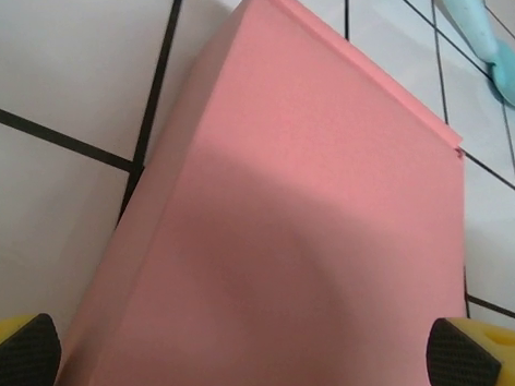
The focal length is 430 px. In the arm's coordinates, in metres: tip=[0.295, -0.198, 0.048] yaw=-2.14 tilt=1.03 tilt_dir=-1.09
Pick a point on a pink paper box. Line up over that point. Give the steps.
Pink paper box: at (278, 273)
Where the gripper would land: (214, 338)
Offset right in the picture ~ 0.019 m
Offset up in the picture ~ 0.017 m
Picture right, in the arm's axes = (cos(yaw), sin(yaw)) = (cos(-2.14), sin(-2.14)) = (-0.539, -0.842)
Picture up, in the arm's axes = (-sin(yaw), cos(yaw)) = (0.842, -0.539)
Move = offset right * picture right + offset up * picture up = 0.019 * (-0.539, -0.842) + 0.017 * (0.842, -0.539) = (0.004, -0.025) m
Goal = tip + move = (0.295, -0.198) + (0.004, -0.025) = (0.299, -0.223) m
Distance to move = sqrt(0.004**2 + (-0.025)**2) = 0.025 m
Lined up already (within 0.02 m)? 0.025 >= 0.02, so no
